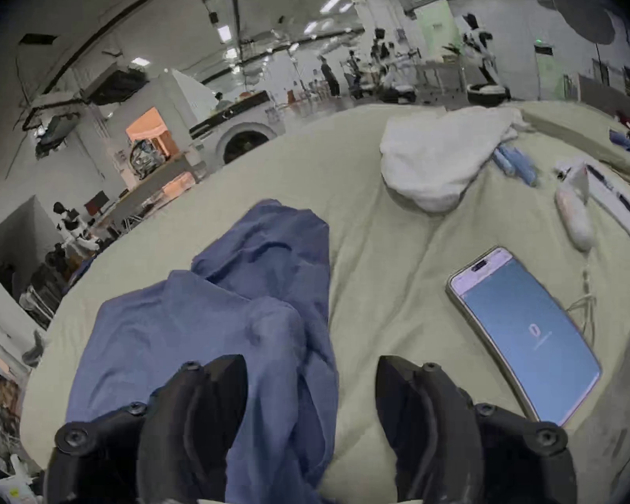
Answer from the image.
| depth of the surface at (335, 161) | 0.428 m |
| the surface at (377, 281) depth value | 0.192 m |
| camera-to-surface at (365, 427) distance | 0.111 m |
